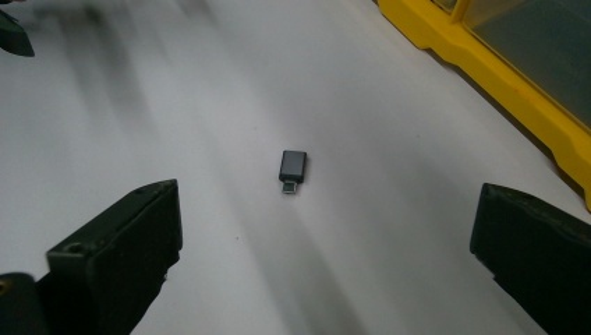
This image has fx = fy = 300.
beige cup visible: No
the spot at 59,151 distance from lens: 20.8 cm
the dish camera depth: Not in this picture
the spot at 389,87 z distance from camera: 21.4 cm
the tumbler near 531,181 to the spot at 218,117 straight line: No tumbler in view
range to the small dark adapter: 18.0 cm
